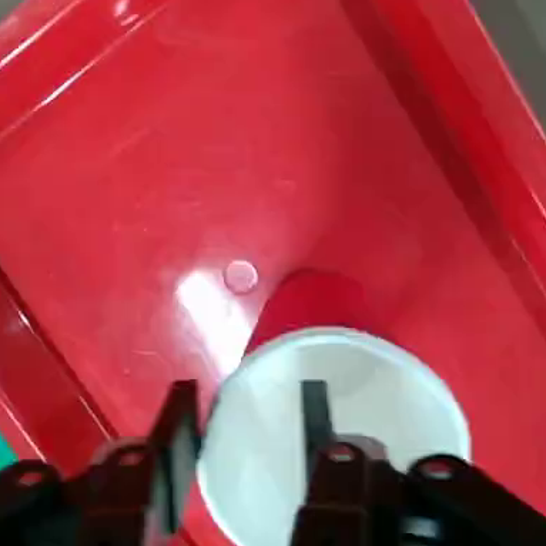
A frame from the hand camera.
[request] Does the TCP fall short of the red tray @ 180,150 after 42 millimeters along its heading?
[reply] Yes.
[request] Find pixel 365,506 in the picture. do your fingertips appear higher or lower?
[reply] Higher.
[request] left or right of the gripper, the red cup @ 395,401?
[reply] Right.
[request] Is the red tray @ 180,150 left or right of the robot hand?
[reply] Left.
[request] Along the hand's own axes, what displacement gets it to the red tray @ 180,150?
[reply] Left: 35 millimeters; up: 71 millimeters; forward: 87 millimeters.
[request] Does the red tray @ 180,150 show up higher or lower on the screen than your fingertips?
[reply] Higher.
